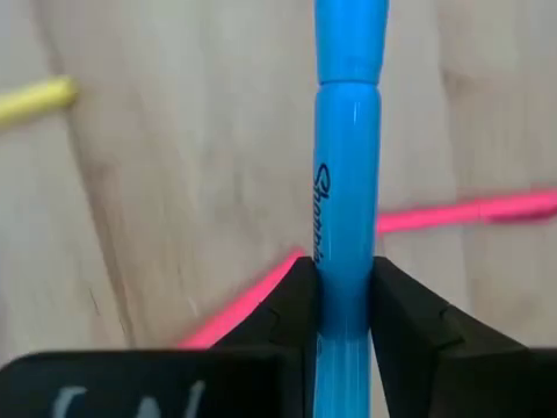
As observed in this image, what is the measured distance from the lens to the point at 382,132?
0.632 ft

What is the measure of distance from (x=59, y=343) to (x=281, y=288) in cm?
16.8

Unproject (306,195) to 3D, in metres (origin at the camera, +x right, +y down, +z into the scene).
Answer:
(0.016, -0.007, 0.207)

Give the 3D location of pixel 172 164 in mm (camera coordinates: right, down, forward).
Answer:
(-54, -23, 198)

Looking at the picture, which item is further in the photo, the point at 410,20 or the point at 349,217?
the point at 410,20

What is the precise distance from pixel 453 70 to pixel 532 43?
5.1 cm

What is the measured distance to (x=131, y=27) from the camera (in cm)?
18.2

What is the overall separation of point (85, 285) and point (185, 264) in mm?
50

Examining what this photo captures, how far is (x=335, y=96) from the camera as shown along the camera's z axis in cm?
8.8

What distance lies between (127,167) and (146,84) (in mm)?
42

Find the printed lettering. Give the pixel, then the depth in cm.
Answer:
(322, 184), 9.3 cm

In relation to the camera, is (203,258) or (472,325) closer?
(472,325)

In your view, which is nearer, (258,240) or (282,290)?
(282,290)

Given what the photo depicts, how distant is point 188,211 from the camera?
0.201 meters

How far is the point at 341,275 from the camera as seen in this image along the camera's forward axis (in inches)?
3.63

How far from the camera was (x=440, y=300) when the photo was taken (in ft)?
0.244

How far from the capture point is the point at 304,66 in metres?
0.190

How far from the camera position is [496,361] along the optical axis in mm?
41
